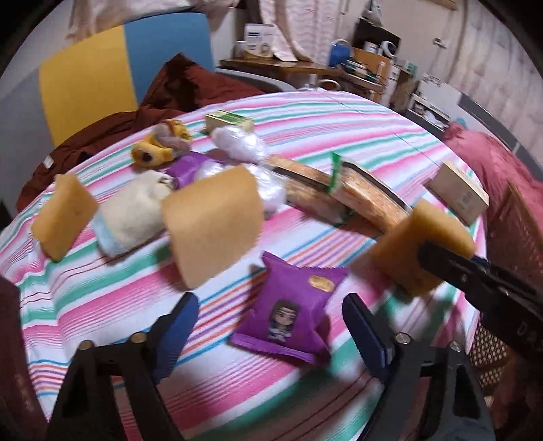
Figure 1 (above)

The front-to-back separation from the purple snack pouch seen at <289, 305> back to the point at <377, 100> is 141.4 centimeters.
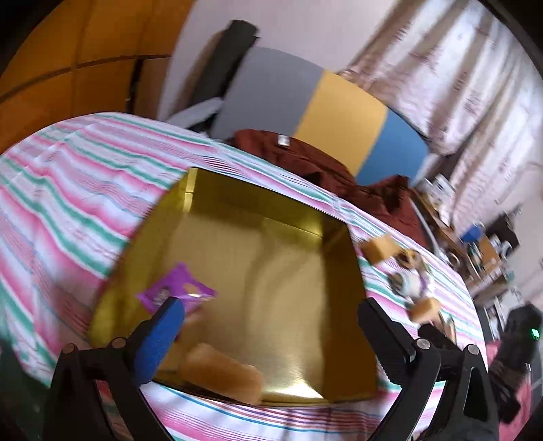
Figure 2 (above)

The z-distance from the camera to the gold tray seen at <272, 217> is 34.5 centimeters.
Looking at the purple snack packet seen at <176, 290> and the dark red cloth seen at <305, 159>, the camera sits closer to the purple snack packet.
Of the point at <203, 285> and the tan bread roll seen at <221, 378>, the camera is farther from the point at <203, 285>.
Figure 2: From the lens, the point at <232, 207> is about 33.0 centimeters away.
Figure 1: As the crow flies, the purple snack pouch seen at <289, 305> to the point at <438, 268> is 9.6 centimeters.
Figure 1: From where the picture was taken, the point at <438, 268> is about 9.6 centimeters away.
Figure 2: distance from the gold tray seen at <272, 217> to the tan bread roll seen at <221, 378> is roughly 26.1 centimeters
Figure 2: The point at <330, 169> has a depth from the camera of 92.0 centimeters.
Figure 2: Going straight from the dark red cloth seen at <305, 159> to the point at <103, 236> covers 79.6 centimeters.
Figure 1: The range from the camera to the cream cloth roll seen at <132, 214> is 12.8 centimeters.
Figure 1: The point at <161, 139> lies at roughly 19.0 centimeters from the camera.
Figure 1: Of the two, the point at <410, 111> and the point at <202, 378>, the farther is the point at <410, 111>.
